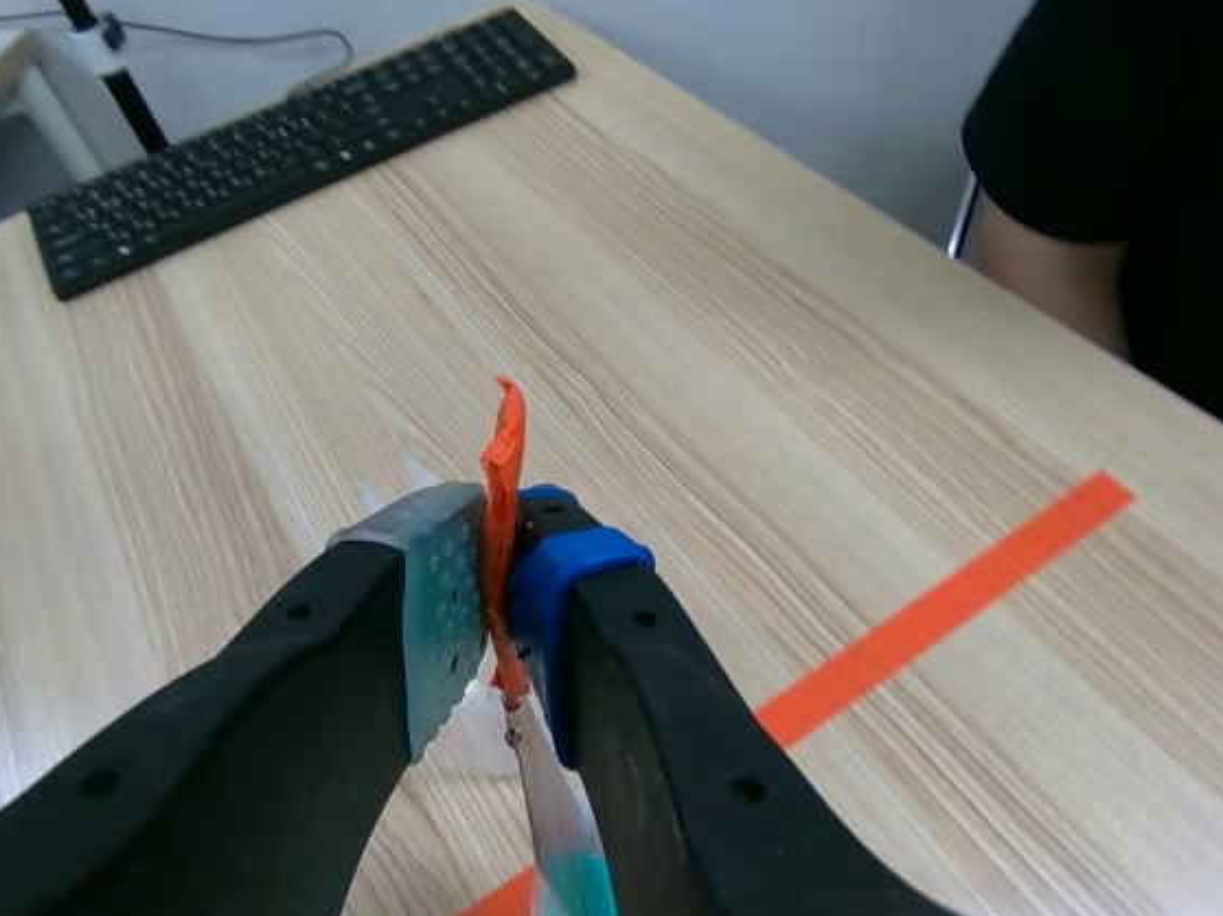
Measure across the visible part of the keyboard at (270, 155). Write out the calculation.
Actual size ≈ 41.9 cm
Endpoints: (43, 255), (543, 37)
Size in the image = √((543 - 43)² + (255 - 37)²) = 545 px
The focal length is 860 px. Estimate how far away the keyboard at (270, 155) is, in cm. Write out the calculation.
Distance = focal length × actual size / size in the image = 860 × 41.9 / 545 = 66.1 cm
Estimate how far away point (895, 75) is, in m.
0.774
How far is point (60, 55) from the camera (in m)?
0.907
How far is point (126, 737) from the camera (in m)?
0.069
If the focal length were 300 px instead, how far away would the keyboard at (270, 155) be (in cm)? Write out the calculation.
Distance = focal length × actual size / size in the image = 300 × 41.9 / 545 = 23.1 cm
